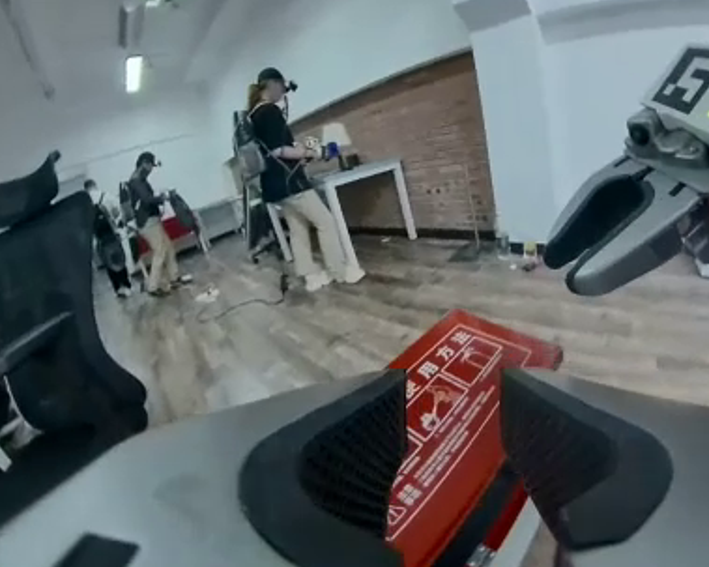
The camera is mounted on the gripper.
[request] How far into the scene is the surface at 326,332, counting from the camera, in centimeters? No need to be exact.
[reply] 163 centimeters.
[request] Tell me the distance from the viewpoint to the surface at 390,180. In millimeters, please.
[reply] 2469 millimeters.
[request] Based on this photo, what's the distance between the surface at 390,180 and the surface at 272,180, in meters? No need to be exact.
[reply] 1.10 meters.
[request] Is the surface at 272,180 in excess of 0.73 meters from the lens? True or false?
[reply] True.
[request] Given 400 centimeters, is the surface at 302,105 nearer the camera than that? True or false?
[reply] True.
